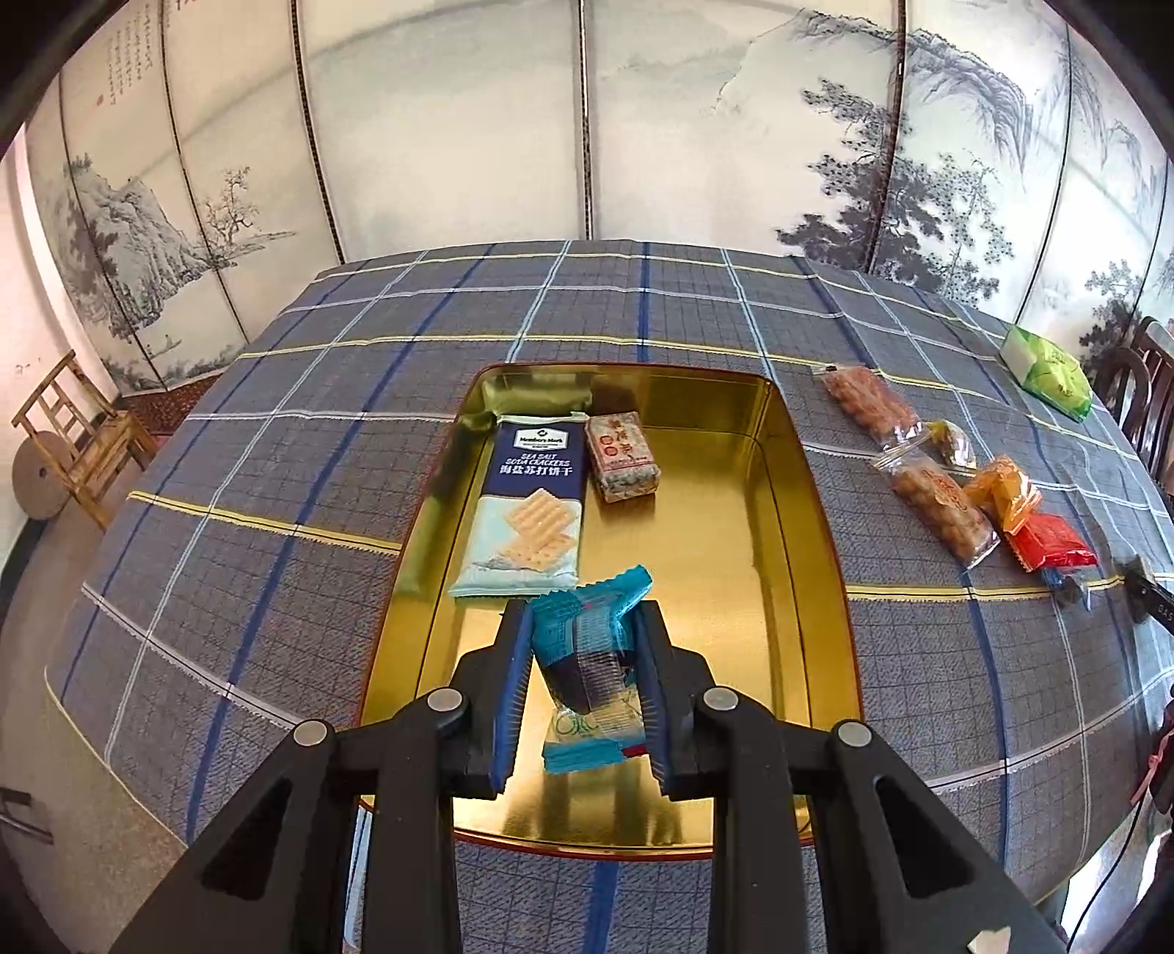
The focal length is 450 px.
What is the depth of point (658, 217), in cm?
63.5
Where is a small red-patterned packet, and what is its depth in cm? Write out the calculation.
Pixel: (625, 468)
Endpoints: (592, 462), (648, 447)
Apparent size = √((648 - 592)² + (462 - 447)²) = 58 px
True size ≈ 3.2 cm
Distance = focal length × true size / apparent size = 450 × 3.2 / 58 = 24.8 cm
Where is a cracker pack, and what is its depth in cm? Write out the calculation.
Pixel: (523, 541)
Endpoints: (477, 502), (582, 510)
Apparent size = √((582 - 477)² + (510 - 502)²) = 105 px
True size ≈ 5.4 cm
Distance = focal length × true size / apparent size = 450 × 5.4 / 105 = 23.1 cm
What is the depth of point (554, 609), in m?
0.114
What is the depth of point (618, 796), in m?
0.153
